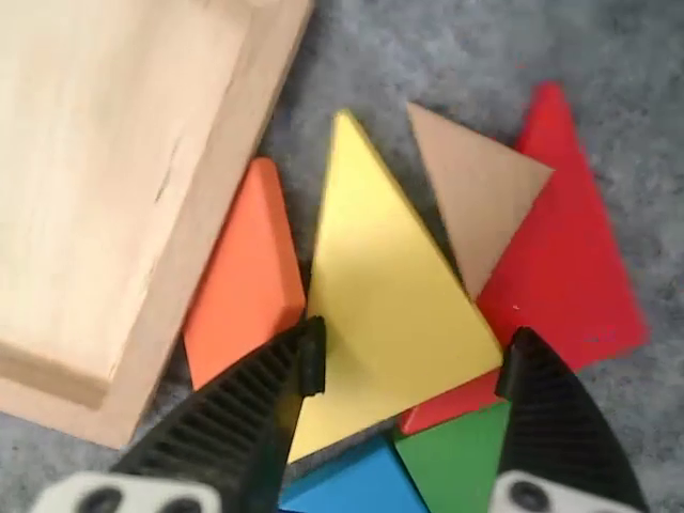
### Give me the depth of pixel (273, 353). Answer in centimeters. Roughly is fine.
11 centimeters

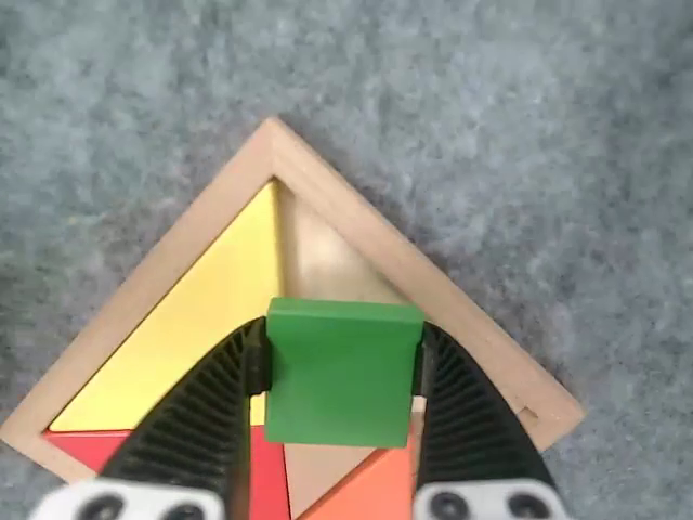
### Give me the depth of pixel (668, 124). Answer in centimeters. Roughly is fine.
13 centimeters

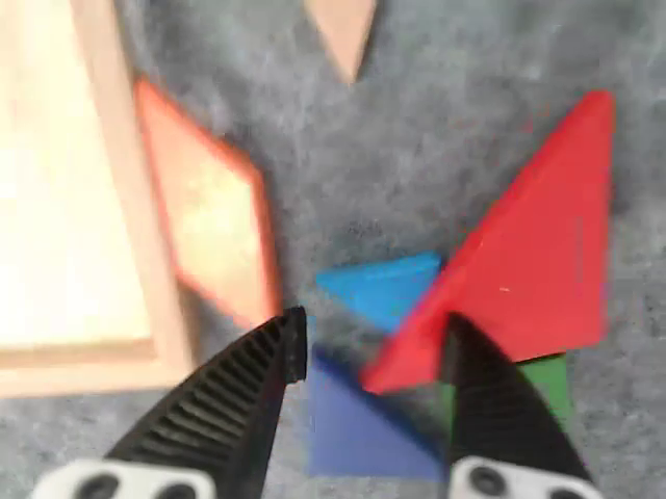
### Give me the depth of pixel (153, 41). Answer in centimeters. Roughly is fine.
11 centimeters

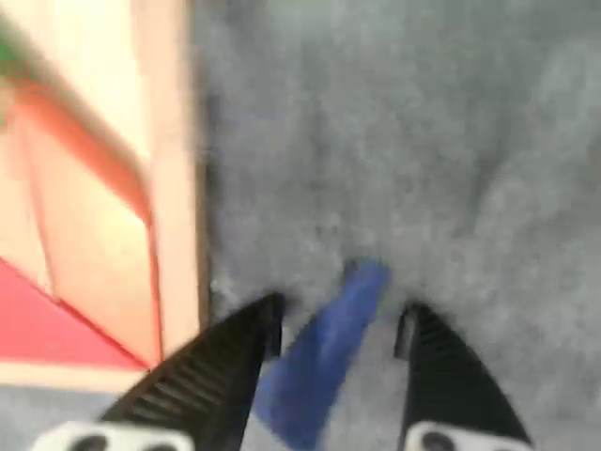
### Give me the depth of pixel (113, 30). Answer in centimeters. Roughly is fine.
8 centimeters

